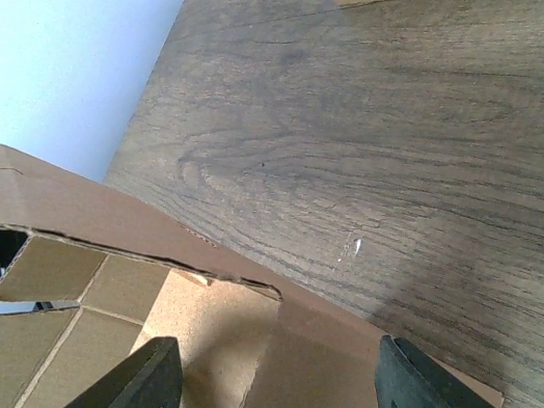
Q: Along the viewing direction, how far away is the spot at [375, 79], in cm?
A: Depth: 33.9 cm.
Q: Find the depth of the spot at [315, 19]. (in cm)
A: The spot at [315, 19] sits about 42.2 cm away.
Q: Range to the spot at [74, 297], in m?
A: 0.151 m, roughly.
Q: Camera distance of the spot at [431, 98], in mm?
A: 297 mm, roughly.
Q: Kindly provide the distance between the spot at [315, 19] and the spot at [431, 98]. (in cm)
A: About 18.4 cm apart.
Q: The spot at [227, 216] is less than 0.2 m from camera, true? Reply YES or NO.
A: NO
